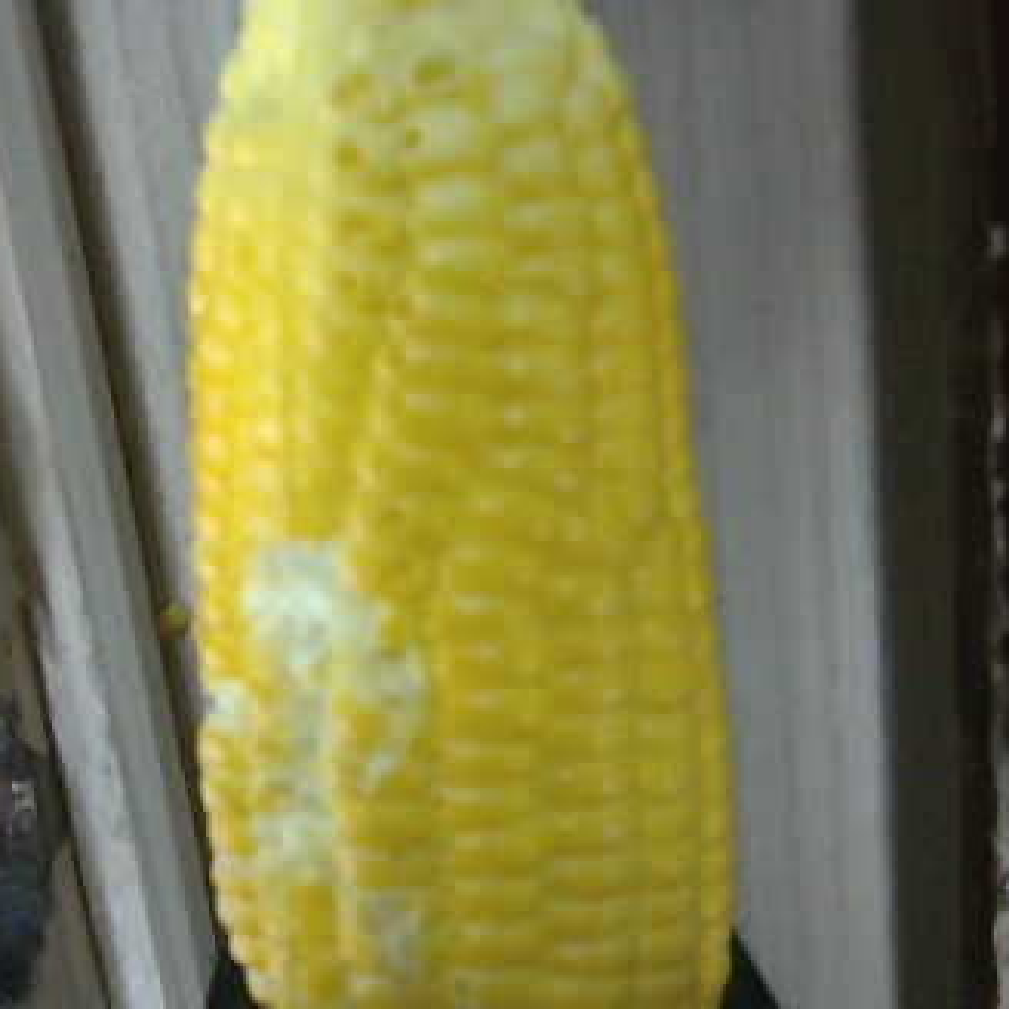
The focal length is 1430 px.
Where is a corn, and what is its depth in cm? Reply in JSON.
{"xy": [462, 736], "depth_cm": 11.4}
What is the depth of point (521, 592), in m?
0.113
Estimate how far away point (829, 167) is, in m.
0.218
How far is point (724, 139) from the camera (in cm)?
21.8
